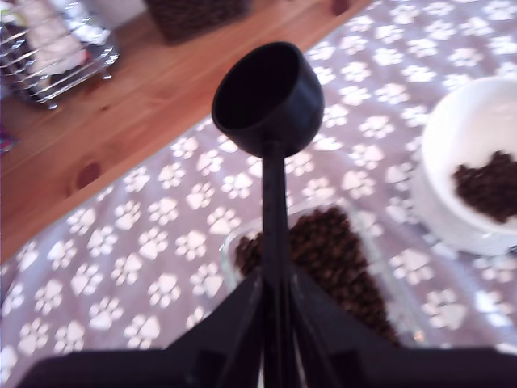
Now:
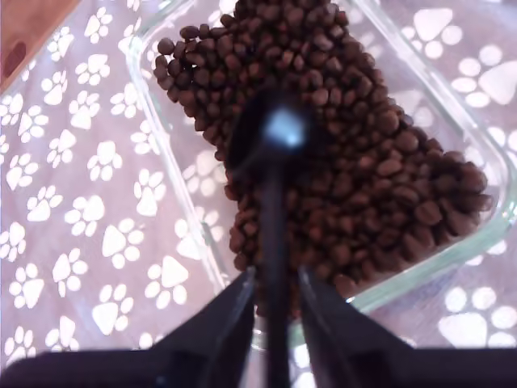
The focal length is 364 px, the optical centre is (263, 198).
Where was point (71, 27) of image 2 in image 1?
[147, 169]
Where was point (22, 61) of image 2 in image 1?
[96, 179]
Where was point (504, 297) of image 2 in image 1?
out of view
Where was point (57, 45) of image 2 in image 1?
[133, 180]
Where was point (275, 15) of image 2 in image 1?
[320, 243]
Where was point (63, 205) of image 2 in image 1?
[123, 319]
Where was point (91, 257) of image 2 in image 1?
hidden
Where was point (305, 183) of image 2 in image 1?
hidden
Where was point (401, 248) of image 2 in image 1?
out of view
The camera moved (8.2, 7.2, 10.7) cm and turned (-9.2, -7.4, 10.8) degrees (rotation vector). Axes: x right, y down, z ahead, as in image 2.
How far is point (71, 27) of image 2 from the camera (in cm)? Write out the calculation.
Match in image 1: (147, 169)
Lens distortion: small
With the camera's turn undone = (147, 169) rotated by (9.2, 7.4, -10.8) degrees = (186, 129)
Disparity in x = 186 - 71 = 115 px
Pixels from centre = 186 - 263 = -77 px
Depth = (focal length · move right - pixels from centre · move ahead) / disparity = (364 · 8.2 - (-77) · 10.7) / 115 = (2984.8 - (-823.9)) / 115 = 3808.7 / 115 = 33.1 cm
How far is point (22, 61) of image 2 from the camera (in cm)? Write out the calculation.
Match in image 1: (96, 179)
Lens distortion: small
With the camera's turn undone = (96, 179) rotated by (9.2, 7.4, -10.8) degrees = (142, 149)
Disparity in x = 142 - 22 = 120 px
Pixels from centre = 142 - 263 = -121 px
Depth = (focal length · move right - pixels from centre · move ahead) / disparity = (364 · 8.2 - (-121) · 10.7) / 120 = (2984.8 - (-1294.7)) / 120 = 4279.5 / 120 = 35.7 cm
